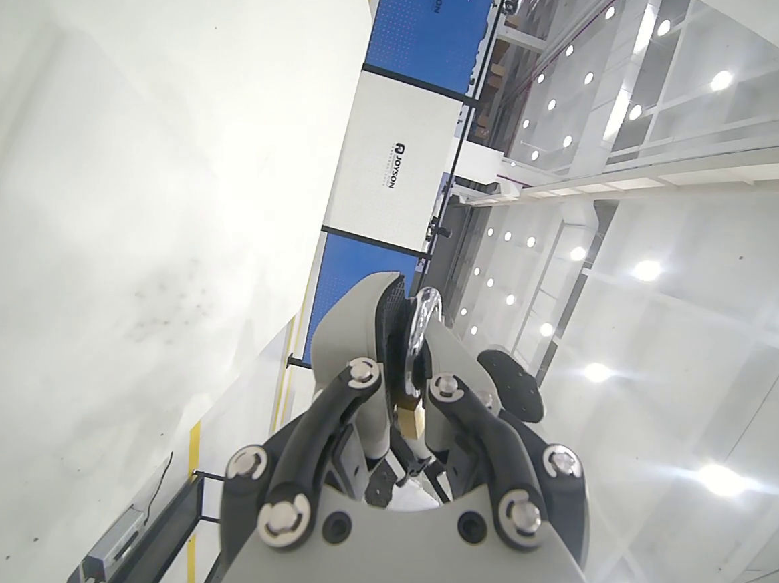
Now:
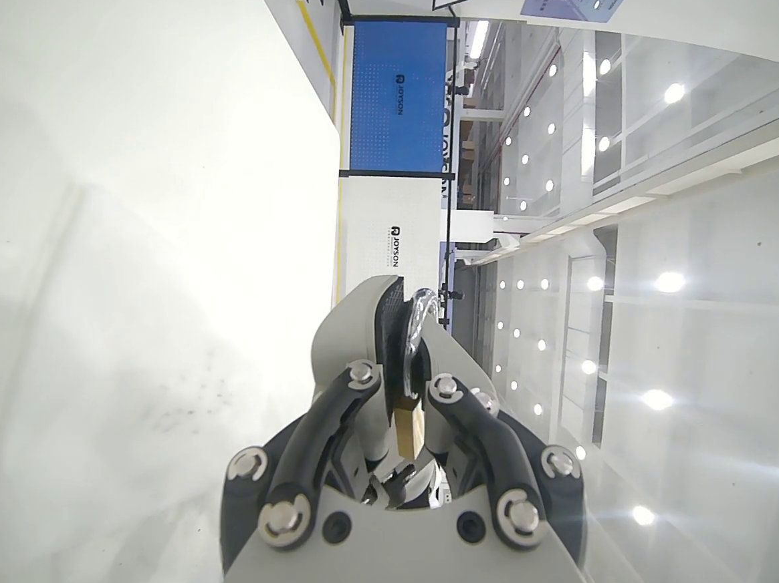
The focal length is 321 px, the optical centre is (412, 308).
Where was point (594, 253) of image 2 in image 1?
[587, 223]
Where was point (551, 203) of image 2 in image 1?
[564, 160]
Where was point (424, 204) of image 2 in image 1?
[436, 125]
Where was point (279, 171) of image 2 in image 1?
[301, 52]
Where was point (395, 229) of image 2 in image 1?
[400, 146]
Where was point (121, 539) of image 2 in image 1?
[82, 449]
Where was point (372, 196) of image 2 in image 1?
[383, 101]
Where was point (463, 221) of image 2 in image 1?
[471, 155]
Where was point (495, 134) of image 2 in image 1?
[529, 66]
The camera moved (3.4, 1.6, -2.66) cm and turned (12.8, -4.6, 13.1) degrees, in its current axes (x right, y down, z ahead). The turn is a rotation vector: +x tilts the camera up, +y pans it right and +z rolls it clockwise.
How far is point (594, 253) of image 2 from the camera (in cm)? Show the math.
Same point in image 1: (587, 223)
Lens distortion: small
Without the rotation = (587, 223) rotated by (-12.8, 4.6, -13.1) degrees = (596, 254)
Shift in x = 596 − 594 = 2 px, too small to triangulate
Depth ≈ 750.4 cm
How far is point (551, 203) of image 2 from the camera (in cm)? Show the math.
Same point in image 1: (564, 160)
Lens distortion: small
Without the rotation = (564, 160) rotated by (-12.8, 4.6, -13.1) degrees = (554, 205)
Shift in x = 554 − 551 = 3 px, too small to triangulate
Depth ≈ 812.4 cm
